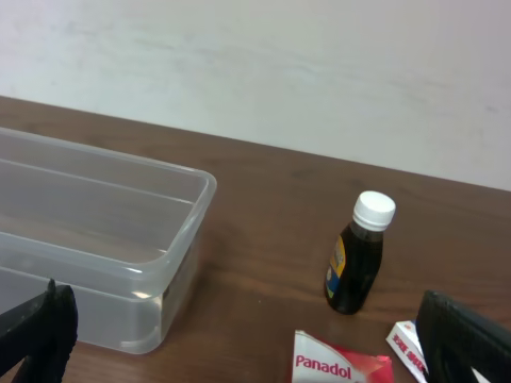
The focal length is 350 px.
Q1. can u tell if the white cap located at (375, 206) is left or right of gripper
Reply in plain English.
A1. Measured against the claw, the white cap located at (375, 206) lies right.

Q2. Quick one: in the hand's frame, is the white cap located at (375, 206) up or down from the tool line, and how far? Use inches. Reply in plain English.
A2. In the end effector's frame, the vertical correction needed to align with the white cap located at (375, 206) is 2.1 in down.

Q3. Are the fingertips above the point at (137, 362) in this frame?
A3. Yes.

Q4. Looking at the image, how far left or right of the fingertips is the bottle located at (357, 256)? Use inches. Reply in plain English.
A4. Lining my fingers up with the bottle located at (357, 256) takes a sideways move of 3.6 in to the right.

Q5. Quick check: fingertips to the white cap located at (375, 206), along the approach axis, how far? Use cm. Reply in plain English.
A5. The fingertips would come level with the white cap located at (375, 206) after a forward move of 17.0 cm.

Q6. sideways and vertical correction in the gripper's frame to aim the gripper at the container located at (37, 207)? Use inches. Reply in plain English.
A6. The sideways and vertical offset from the gripper's axis to the container located at (37, 207) is 8.4 in to the left and 3.6 in down.

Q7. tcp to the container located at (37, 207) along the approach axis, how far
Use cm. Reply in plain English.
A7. For the fingertips to be even with the container located at (37, 207), the arm must advance 23.8 cm.

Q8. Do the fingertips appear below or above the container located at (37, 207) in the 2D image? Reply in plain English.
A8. In the 2D image, the fingertips are below the container located at (37, 207).

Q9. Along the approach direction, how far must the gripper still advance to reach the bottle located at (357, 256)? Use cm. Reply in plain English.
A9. The gripper's remaining advance to be level with the bottle located at (357, 256) is 16.7 cm.

